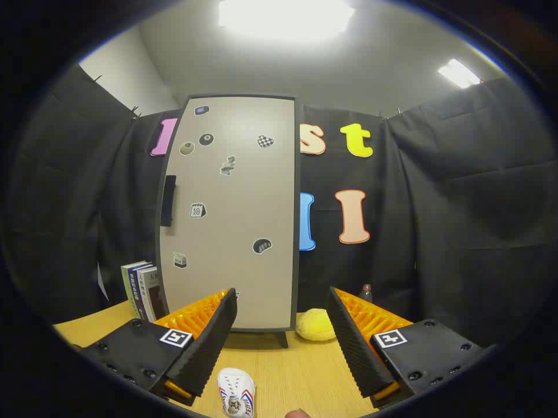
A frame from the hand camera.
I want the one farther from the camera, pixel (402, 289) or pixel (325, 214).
pixel (325, 214)
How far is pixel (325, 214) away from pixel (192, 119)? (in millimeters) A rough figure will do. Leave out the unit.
834
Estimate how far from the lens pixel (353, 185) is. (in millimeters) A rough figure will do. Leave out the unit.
1044
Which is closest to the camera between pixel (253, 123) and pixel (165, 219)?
pixel (165, 219)
